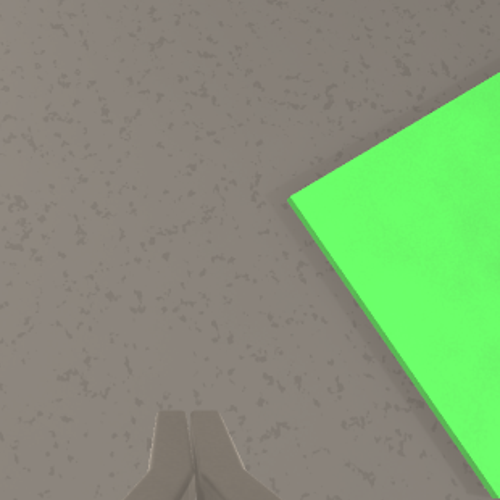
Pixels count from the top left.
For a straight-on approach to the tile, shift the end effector 8.3 cm right and 1.0 cm up.
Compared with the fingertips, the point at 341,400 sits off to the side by 4.3 cm right.
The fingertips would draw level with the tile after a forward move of 7.7 cm.
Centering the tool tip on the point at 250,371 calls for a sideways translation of 2.0 cm right.
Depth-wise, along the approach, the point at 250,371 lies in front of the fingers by 6.0 cm.
